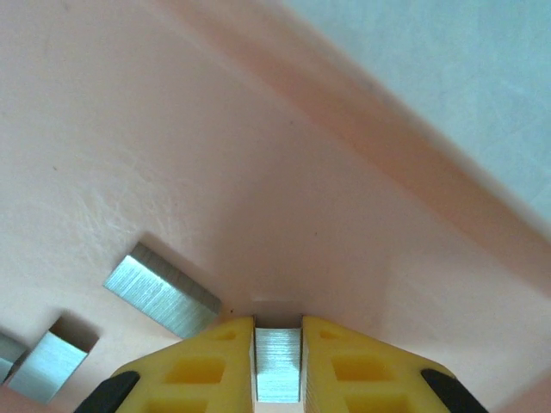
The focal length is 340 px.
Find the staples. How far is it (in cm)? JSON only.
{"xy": [162, 290], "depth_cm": 8.1}
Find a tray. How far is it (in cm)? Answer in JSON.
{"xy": [259, 155], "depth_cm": 7.4}
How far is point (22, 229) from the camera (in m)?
0.082
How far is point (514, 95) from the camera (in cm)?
7.0
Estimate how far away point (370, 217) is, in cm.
7.9
